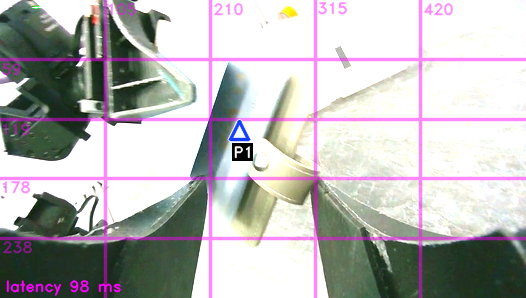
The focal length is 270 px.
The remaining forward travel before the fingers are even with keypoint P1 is 16 millimetres.
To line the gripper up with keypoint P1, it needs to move 10 millimetres to the left.
